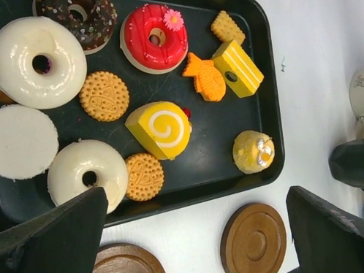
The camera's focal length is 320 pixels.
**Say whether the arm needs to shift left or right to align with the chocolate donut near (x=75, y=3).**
Left, that's it.

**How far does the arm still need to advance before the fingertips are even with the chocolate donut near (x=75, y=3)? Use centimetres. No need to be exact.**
20 centimetres from the fingertips.

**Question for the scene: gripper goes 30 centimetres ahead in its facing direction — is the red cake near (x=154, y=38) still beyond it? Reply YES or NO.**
NO

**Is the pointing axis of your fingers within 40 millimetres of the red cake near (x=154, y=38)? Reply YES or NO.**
NO

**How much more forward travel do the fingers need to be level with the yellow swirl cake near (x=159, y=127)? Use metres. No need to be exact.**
Around 0.13 metres forward.

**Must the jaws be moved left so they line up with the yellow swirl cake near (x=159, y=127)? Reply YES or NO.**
YES

